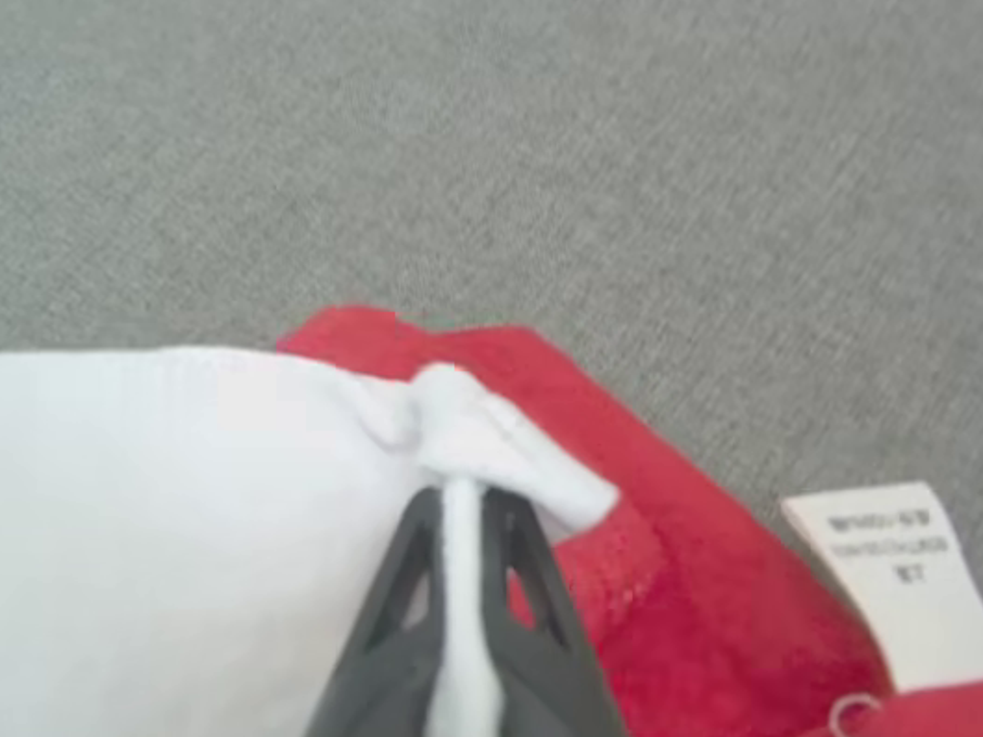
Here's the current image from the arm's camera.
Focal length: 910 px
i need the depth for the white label about 0.126 metres
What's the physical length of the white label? about 0.029 metres
